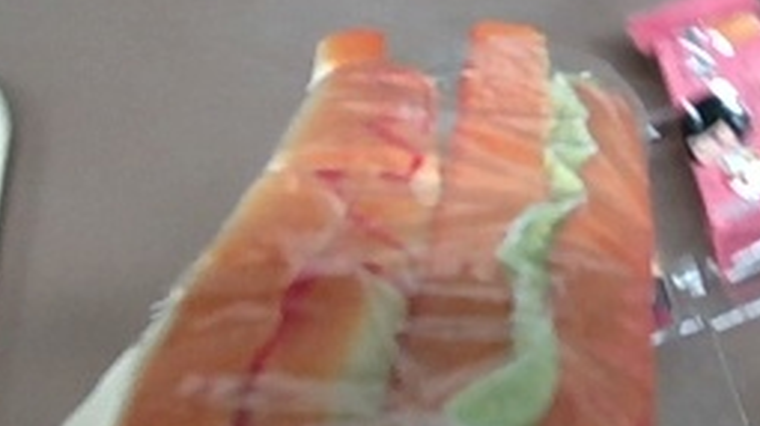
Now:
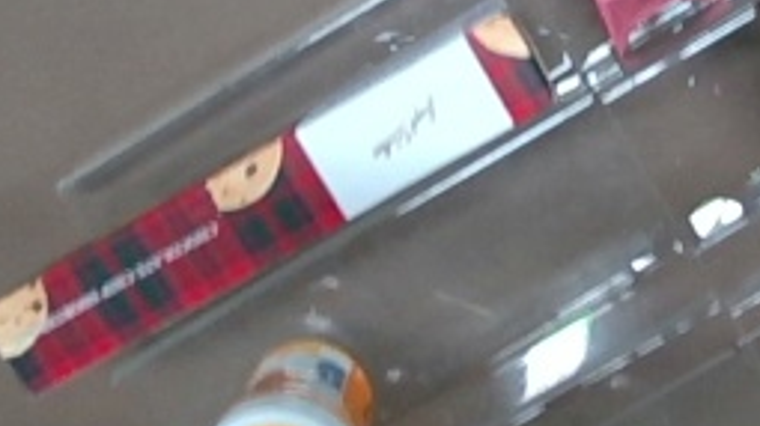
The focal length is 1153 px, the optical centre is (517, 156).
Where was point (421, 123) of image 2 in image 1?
hidden
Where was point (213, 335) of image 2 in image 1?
out of view
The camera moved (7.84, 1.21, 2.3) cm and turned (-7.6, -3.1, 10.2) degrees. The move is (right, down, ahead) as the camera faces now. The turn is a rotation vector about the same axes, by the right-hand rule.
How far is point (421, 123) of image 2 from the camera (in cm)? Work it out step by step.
Match in image 1: hidden, so can't triangulate
Estimated depth ≈ 42.9 cm
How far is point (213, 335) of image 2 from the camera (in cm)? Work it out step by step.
Match in image 1: out of view, so can't triangulate
Estimated depth ≈ 55.3 cm
